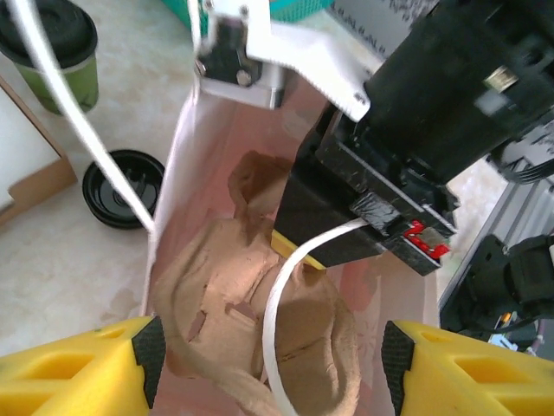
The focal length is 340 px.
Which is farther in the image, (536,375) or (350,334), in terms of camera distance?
(350,334)

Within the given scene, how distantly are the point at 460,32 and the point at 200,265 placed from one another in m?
0.148

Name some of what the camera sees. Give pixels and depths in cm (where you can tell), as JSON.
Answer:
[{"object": "paper bag", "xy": [174, 165]}, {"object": "takeout coffee", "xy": [74, 37], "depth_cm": 31.8}, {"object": "brown pulp carrier", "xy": [217, 313], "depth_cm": 19.0}, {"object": "loose black lid", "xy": [143, 178], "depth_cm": 39.0}]

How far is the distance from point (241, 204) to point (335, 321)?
9.4 centimetres

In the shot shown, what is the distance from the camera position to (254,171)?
0.850 ft

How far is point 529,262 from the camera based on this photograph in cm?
38.1

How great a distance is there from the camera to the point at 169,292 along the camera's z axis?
0.160 meters

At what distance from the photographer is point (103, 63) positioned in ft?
1.498

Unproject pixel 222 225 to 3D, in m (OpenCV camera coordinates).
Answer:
(-0.028, 0.009, 0.199)

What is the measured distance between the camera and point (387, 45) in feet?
2.248

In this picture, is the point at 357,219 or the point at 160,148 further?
the point at 160,148

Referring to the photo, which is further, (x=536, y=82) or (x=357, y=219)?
(x=357, y=219)

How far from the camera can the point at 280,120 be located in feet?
0.765

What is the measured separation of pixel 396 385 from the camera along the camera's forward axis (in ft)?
0.282

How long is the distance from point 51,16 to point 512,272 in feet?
1.855

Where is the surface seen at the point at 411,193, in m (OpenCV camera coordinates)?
(0.050, -0.006, 0.121)

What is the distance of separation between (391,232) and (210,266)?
0.329 feet

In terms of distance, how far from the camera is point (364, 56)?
61.9 centimetres
